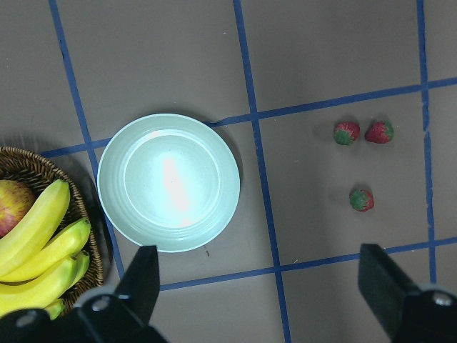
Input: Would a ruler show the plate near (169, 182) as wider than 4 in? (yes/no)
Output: Yes
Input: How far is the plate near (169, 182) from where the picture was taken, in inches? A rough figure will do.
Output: 19 in
